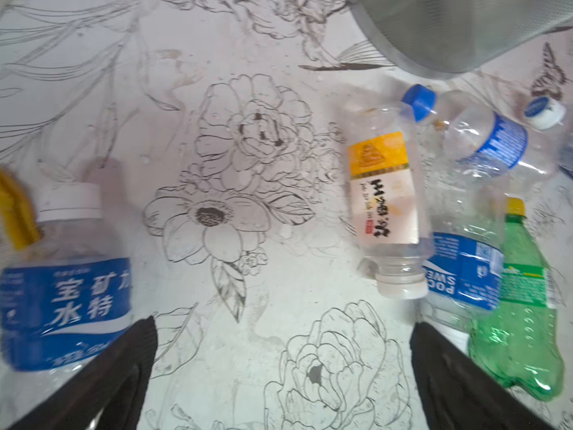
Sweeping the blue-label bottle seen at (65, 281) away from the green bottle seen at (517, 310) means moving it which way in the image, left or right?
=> Left.
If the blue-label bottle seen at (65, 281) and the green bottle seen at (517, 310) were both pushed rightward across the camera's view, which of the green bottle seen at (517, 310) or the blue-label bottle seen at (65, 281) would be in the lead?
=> The green bottle.
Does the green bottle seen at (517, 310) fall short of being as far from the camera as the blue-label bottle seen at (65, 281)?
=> No.
